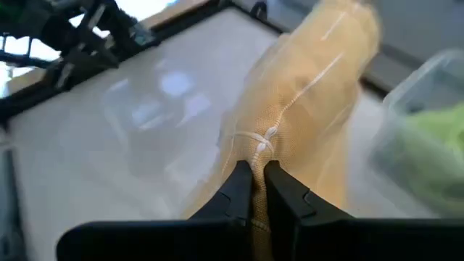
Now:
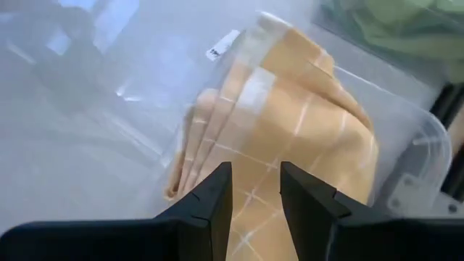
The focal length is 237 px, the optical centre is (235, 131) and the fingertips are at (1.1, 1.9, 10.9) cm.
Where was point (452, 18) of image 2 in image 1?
out of view
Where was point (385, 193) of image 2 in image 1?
out of view
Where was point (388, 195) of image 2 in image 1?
out of view
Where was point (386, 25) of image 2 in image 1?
[431, 182]
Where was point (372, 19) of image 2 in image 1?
[419, 174]
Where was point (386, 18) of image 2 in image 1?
[431, 177]
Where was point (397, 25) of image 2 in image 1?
[441, 185]
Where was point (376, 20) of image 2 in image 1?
[423, 176]
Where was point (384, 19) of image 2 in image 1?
[429, 177]
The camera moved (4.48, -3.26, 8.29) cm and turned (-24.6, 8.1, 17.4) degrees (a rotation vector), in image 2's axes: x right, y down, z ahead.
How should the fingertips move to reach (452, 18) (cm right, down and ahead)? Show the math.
In image 1: out of view, so can't triangulate
Depth ≈ 21.5 cm
Right of the camera ≈ 19.9 cm
Down from the camera ≈ -10.4 cm
Offset = (right, down, depth) − fingertips = (19.9, -10.4, 21.5) − (1.1, 1.9, 10.9) = (18.8, -12.3, 10.6) cm
Between the fingers? no
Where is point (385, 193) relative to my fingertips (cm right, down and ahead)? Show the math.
In image 1: out of view, so can't triangulate
Depth ≈ 29.7 cm
Right of the camera ≈ 19.0 cm
Down from the camera ≈ 7.8 cm
Offset = (right, down, depth) − fingertips = (19.0, 7.8, 29.7) − (1.1, 1.9, 10.9) = (17.9, 5.9, 18.8) cm
Between the fingers? no
